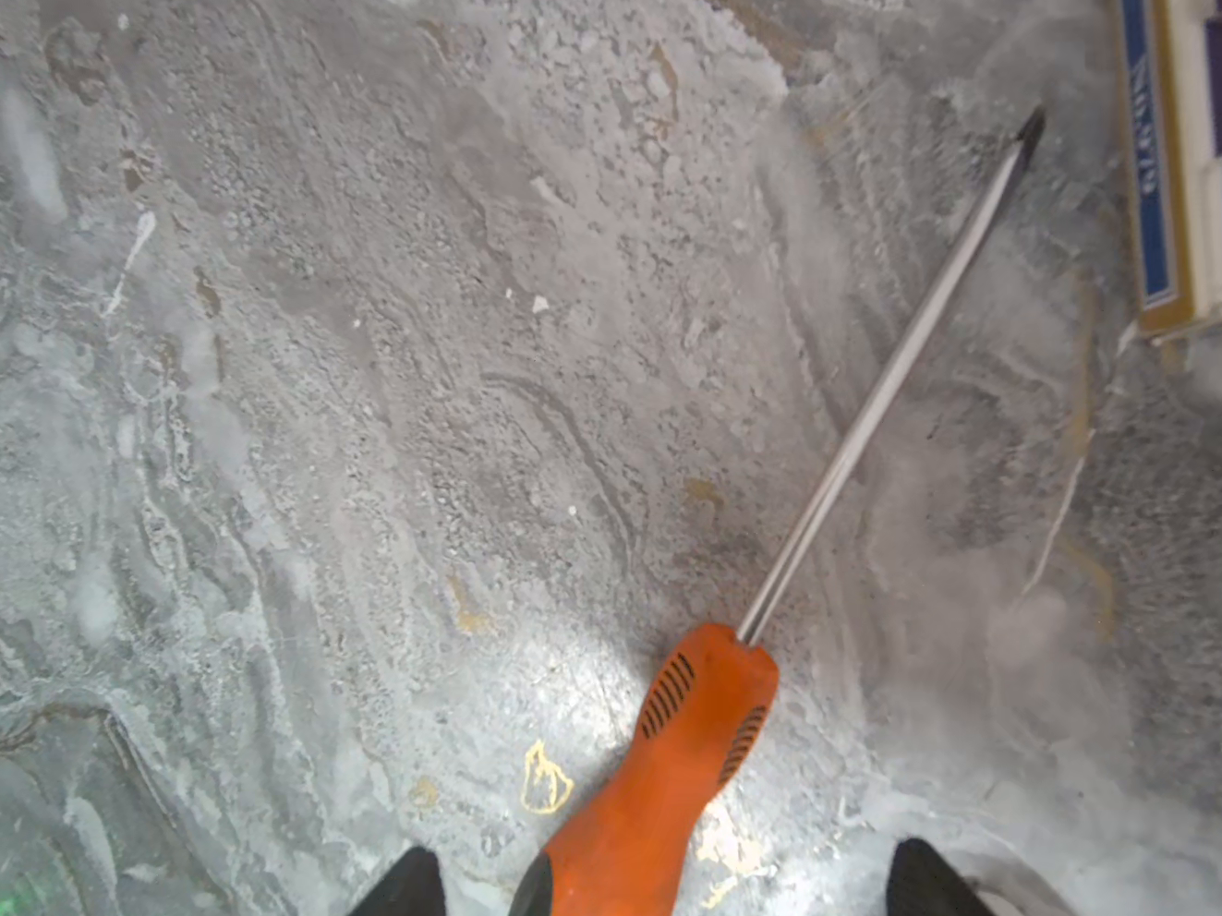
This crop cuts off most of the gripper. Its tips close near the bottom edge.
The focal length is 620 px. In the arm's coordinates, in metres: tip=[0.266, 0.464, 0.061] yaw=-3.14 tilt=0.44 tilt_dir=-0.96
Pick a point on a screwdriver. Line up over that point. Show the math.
Screwdriver: at (648, 798)
Spot straight below the gripper: (683, 800)
Offset right in the image ~ -0.007 m
Offset up in the image ~ -0.001 m
Image right, in the arm's axes = (cos(yaw), sin(yaw)) = (cos(-3.14), sin(-3.14)) = (-1.000, -0.002)
Image up, in the arm's axes = (-sin(yaw), cos(yaw)) = (0.002, -1.000)
Move = offset right * image right + offset up * image up = -0.007 * (-1.000, -0.002) + (-0.001) * (0.002, -1.000) = (0.007, 0.001) m
Goal = tip + move = (0.266, 0.464) + (0.007, 0.001) = (0.273, 0.465) m
Length of the move = sqrt(0.007**2 + 0.001**2) = 0.007 m
Lined up to begin with (within 0.02 m)? 0.007 < 0.02, so yes
